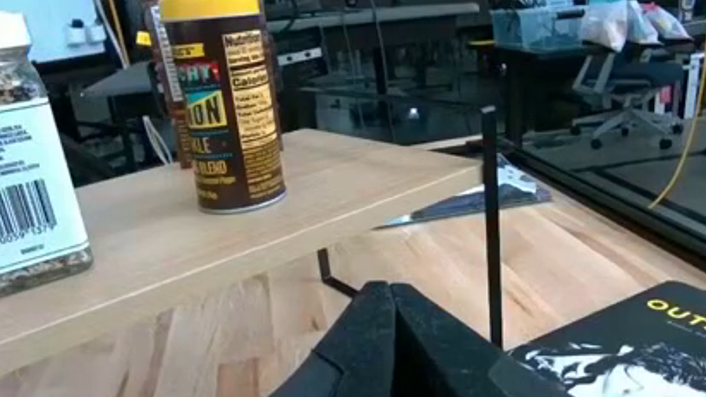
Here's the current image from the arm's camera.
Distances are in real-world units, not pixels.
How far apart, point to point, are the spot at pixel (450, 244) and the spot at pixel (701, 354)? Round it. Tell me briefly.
27 cm

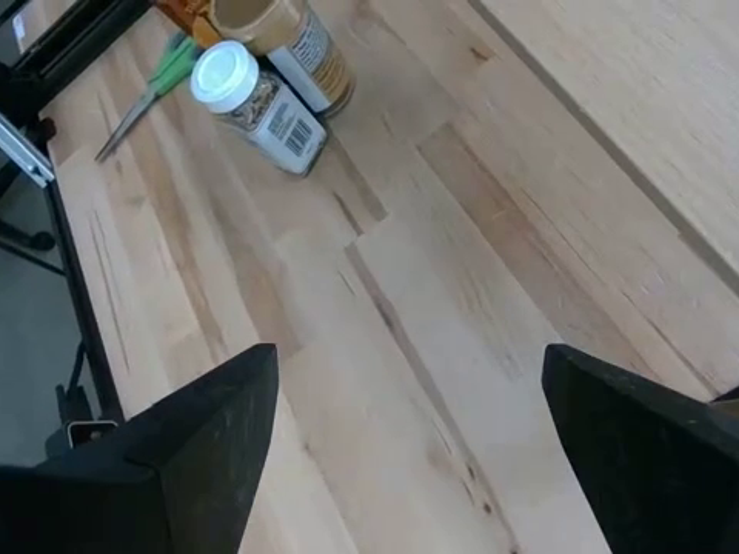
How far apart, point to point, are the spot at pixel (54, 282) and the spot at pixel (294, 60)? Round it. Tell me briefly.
158 cm

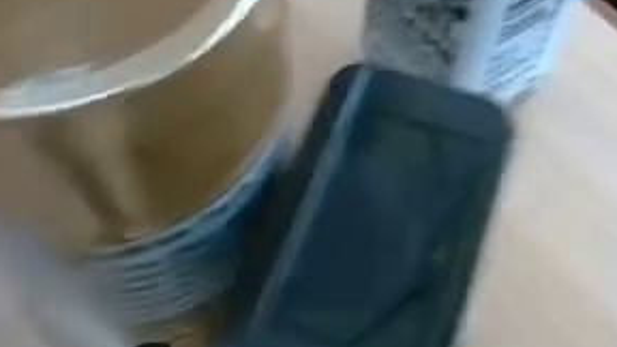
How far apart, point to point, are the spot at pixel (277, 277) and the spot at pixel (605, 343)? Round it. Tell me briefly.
12 cm

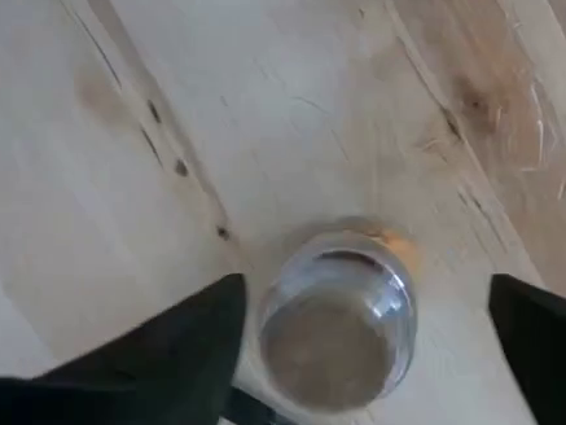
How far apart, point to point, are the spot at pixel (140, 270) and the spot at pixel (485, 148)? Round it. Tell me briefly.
13 cm

